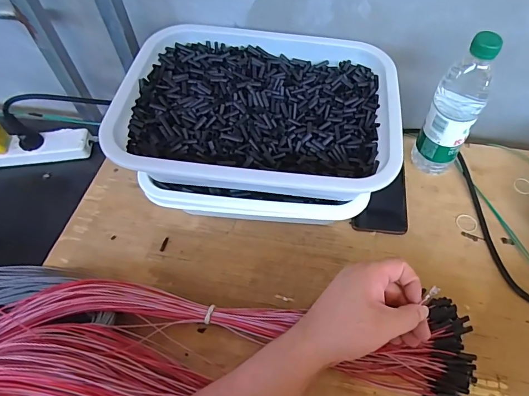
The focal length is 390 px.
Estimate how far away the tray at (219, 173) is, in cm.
49.9
